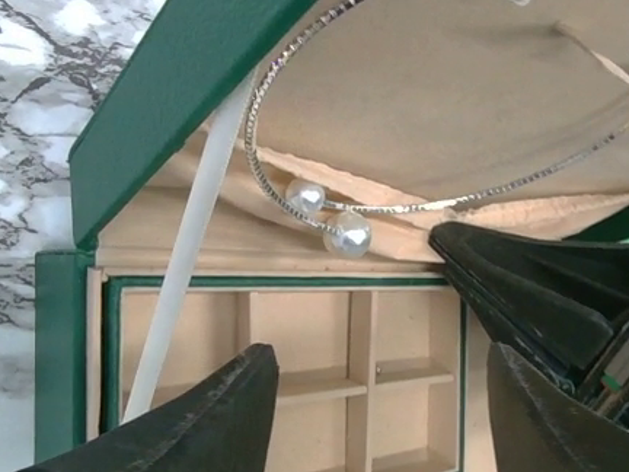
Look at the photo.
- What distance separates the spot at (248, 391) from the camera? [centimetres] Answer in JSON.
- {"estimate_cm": 11.8}
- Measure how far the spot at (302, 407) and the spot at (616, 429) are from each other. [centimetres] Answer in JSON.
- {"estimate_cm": 16.7}
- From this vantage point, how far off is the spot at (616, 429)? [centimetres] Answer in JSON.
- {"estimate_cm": 8.7}
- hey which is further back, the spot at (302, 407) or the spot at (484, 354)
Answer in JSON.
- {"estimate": "spot at (484, 354)"}
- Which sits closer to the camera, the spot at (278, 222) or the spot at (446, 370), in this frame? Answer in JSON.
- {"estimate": "spot at (278, 222)"}
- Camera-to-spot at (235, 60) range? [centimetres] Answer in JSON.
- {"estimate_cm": 10.7}
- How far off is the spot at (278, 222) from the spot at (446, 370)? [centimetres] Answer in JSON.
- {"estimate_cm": 10.8}
